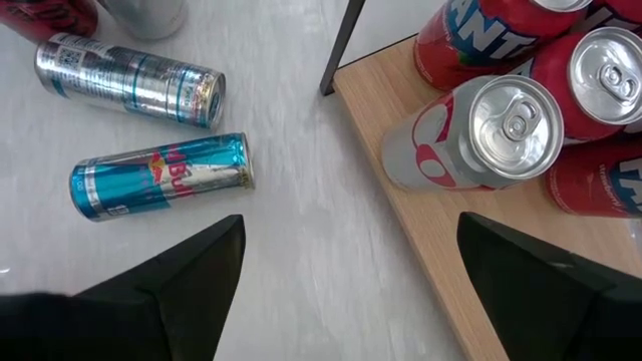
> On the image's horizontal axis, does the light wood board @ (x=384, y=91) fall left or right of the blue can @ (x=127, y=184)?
right
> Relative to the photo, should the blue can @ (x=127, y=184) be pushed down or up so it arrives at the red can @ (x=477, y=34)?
up
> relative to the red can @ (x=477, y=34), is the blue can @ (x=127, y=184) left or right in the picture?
left
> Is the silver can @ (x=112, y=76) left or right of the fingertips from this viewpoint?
left
